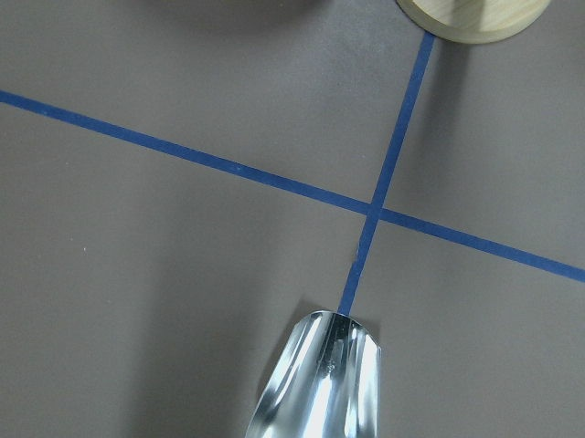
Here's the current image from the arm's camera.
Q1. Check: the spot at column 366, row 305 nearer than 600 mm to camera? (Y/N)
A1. Y

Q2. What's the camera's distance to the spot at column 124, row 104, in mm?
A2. 353 mm

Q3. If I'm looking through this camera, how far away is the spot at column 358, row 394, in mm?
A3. 322 mm

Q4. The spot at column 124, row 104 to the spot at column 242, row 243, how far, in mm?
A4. 153 mm

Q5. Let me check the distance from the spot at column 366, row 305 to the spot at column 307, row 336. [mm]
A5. 55 mm

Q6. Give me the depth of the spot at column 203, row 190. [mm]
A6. 351 mm

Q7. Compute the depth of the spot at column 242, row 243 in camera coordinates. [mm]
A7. 349 mm

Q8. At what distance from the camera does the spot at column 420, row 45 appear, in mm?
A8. 355 mm

